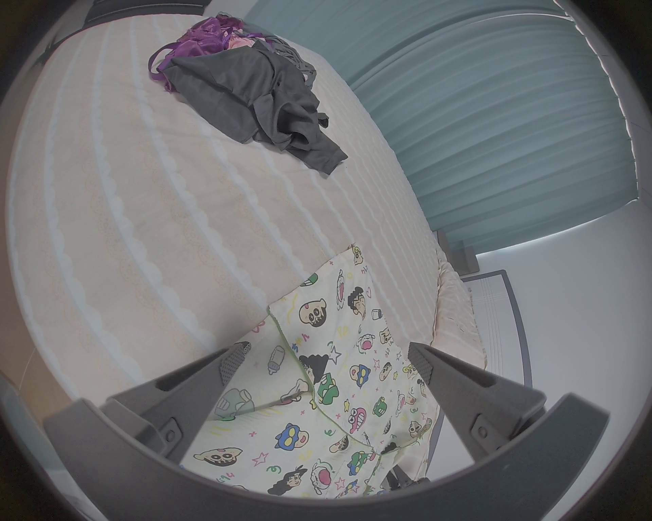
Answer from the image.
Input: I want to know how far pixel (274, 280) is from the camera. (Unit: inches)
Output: Approximately 8.8 in.
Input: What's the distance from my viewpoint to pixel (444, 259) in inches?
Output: Approximately 38.4 in.
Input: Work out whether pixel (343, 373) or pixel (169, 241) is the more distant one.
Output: Pixel (343, 373).
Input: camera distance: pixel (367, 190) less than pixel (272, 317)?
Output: No.
